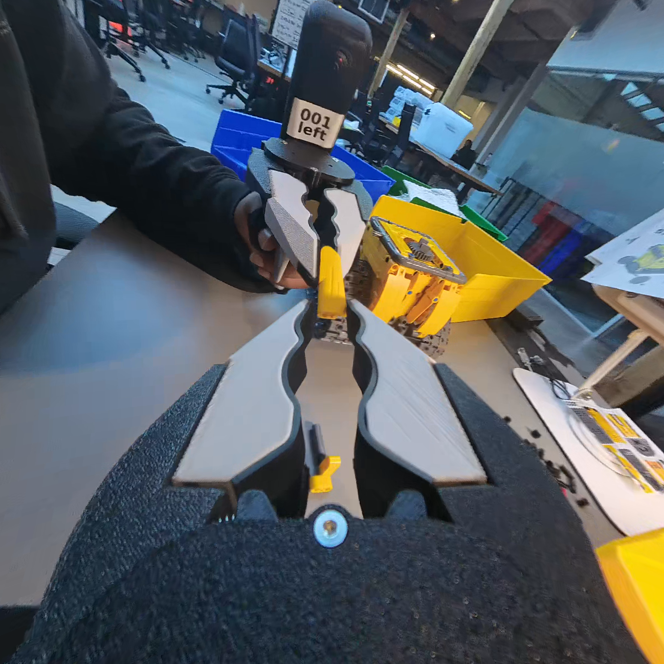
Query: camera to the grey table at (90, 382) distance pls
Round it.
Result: 0.2 meters
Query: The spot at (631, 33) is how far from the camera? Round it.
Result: 3.7 meters
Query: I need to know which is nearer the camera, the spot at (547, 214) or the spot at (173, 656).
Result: The spot at (173, 656)
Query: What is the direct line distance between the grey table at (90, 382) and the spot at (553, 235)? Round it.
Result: 5.6 meters
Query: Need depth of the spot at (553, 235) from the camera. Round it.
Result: 4.4 meters
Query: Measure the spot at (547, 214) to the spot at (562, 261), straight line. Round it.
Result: 0.8 meters
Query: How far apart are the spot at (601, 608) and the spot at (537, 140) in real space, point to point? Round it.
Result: 6.5 meters
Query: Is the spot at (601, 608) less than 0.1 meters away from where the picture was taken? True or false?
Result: True
